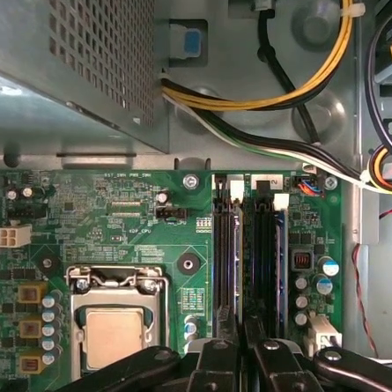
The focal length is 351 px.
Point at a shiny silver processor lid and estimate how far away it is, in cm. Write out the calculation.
Position in the image: (116, 335)
Opposite edges: (83, 339), (142, 337)
Size in the image = sqrt((142 - 83)^2 + (339 - 337)^2) = 59 px
Real size ≈ 3.1 cm
Distance from the camera = focal length * real size / size in the image = 351 * 3.1 / 59 = 18.4 cm
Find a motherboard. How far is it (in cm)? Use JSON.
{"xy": [113, 224], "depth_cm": 18.4}
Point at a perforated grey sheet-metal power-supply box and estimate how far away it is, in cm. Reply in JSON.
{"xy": [70, 49], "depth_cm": 6.8}
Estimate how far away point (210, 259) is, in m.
0.18
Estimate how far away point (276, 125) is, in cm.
19.1
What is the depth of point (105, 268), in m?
0.18
